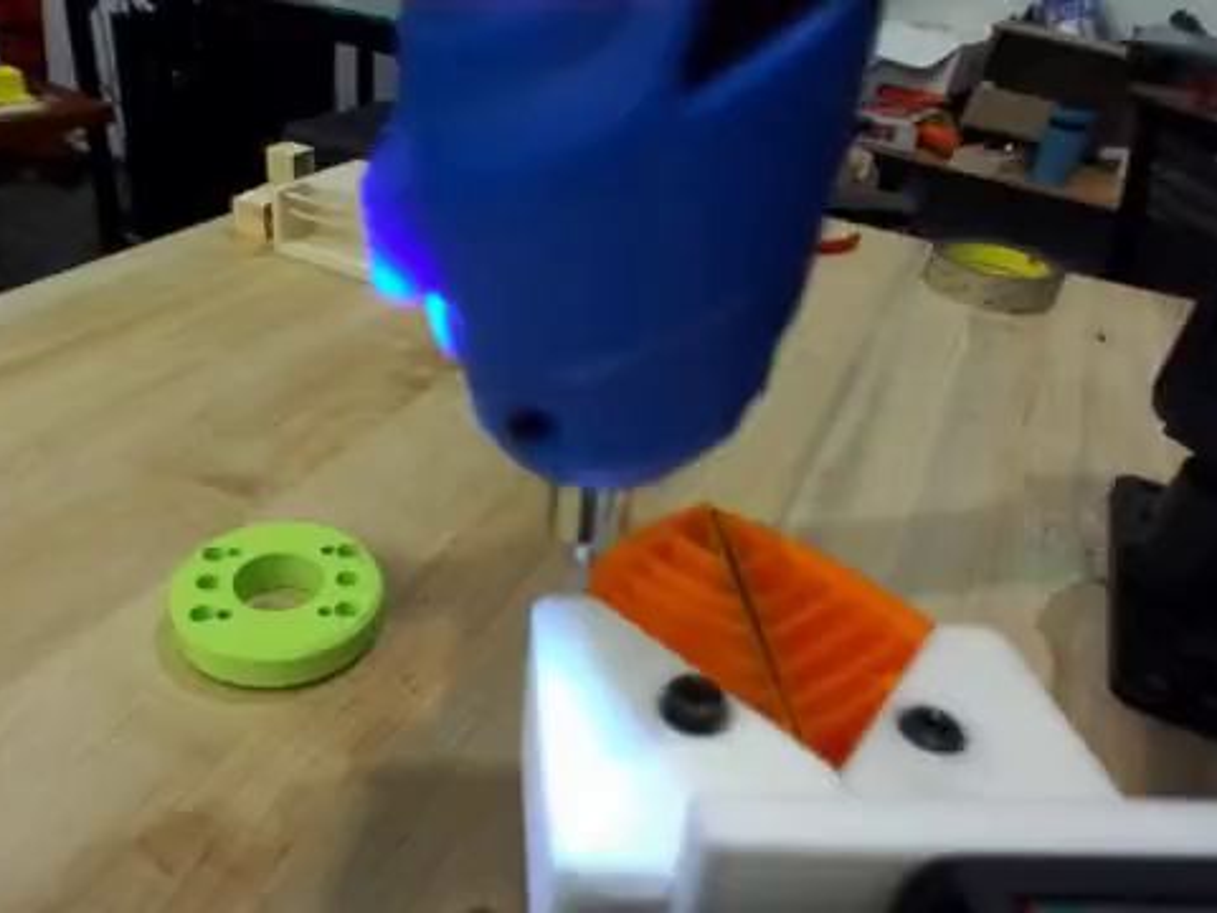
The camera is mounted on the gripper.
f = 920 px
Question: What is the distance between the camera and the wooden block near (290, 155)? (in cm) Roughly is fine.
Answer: Its depth is about 78 centimetres.

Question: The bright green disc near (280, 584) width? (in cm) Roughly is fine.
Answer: I'd estimate 9 centimetres.

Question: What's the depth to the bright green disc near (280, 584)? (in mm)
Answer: Estimated at 409 millimetres.

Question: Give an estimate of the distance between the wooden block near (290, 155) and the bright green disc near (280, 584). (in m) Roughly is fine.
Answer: Just about 0.49 metres.

